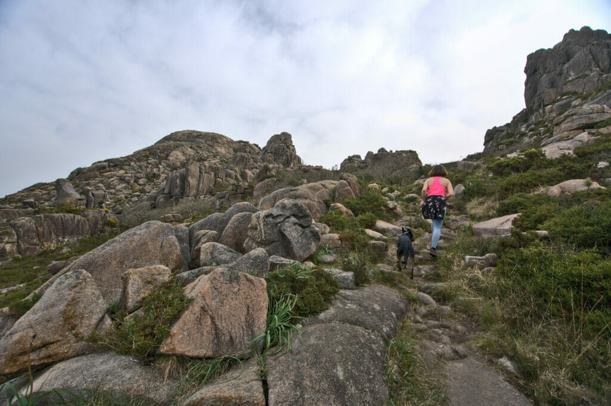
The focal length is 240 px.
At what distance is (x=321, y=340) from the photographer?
313cm

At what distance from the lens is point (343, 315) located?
12.6 ft

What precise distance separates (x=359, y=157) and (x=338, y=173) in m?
25.9

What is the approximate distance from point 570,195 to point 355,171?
2039 centimetres

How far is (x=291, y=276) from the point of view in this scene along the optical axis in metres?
4.40

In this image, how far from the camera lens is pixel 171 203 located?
30.6m

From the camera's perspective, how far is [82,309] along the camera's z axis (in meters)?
3.31

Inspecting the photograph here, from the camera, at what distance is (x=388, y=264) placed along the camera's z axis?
23.8 feet

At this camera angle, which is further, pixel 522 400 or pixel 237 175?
pixel 237 175

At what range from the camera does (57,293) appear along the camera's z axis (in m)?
3.29

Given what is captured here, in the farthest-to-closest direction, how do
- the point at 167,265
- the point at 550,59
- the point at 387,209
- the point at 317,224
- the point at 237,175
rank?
1. the point at 550,59
2. the point at 237,175
3. the point at 387,209
4. the point at 317,224
5. the point at 167,265

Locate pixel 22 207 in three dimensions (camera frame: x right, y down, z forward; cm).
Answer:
(-2997, 44, 2597)

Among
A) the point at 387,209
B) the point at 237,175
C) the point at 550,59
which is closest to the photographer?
the point at 387,209

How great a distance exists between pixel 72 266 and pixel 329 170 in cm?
2040

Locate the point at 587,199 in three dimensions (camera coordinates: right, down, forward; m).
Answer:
(9.00, -0.11, 7.81)

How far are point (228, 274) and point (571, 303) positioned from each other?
4.76 m

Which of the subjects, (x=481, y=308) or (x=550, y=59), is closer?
(x=481, y=308)

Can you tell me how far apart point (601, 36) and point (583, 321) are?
94.0 metres

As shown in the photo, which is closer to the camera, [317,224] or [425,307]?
[425,307]

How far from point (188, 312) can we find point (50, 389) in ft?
4.79

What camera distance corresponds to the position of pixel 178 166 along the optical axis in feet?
157

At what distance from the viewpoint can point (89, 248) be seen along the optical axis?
15.5 meters

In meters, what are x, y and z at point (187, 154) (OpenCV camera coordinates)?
(-25.47, -10.39, 52.66)
